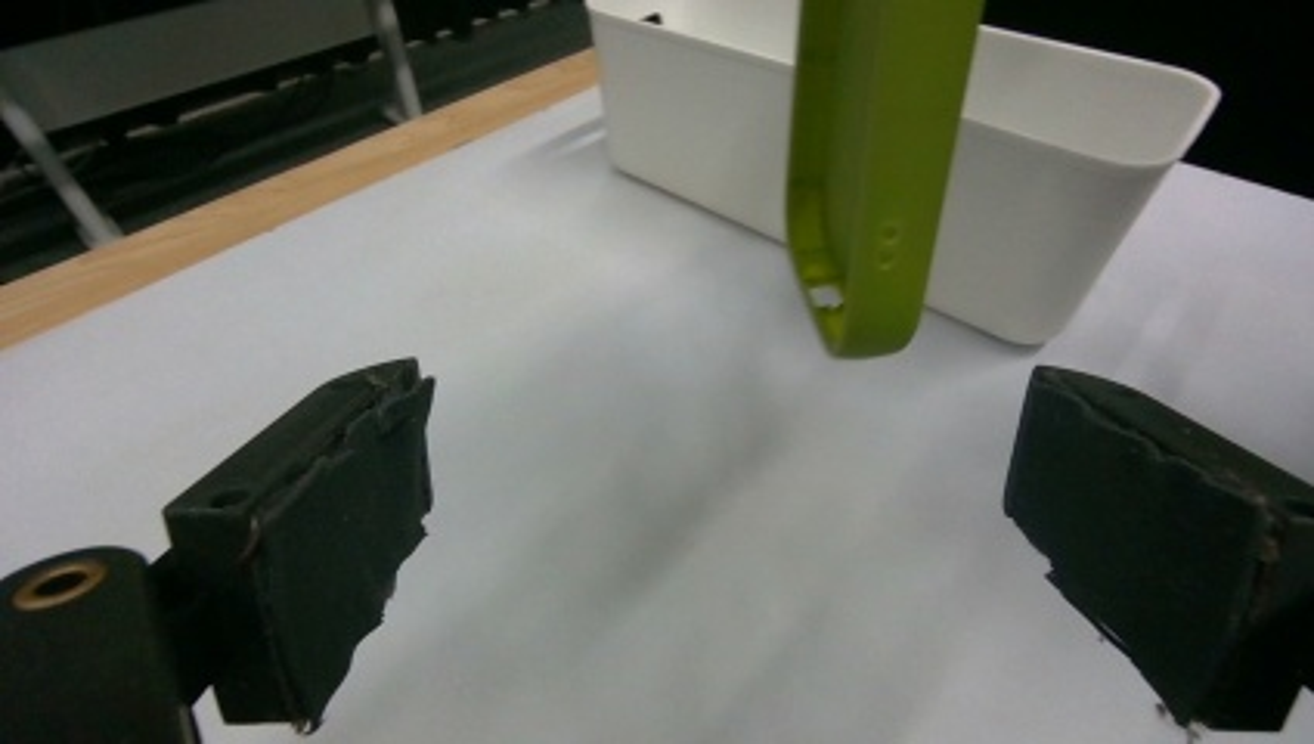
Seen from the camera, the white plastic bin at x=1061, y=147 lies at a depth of 23.2 centimeters.
